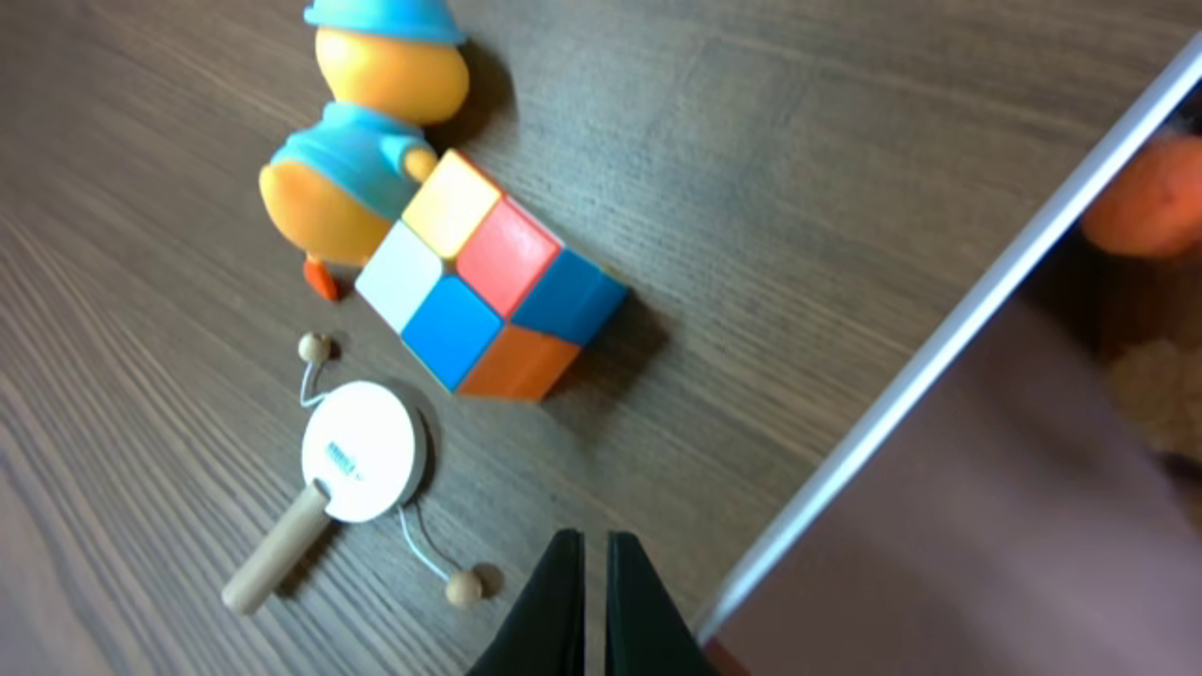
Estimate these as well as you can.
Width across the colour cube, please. 65 mm
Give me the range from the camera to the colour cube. 157 mm
